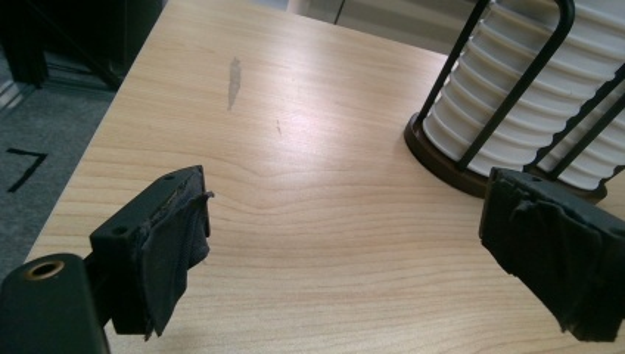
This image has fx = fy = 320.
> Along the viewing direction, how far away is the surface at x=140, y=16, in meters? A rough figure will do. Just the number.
1.24
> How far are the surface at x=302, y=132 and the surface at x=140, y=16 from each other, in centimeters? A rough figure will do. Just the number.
135
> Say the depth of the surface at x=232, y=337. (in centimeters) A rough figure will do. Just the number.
12
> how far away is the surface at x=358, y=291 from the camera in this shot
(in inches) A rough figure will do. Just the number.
6
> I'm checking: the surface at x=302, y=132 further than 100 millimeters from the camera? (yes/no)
yes
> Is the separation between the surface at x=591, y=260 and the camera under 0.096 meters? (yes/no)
yes
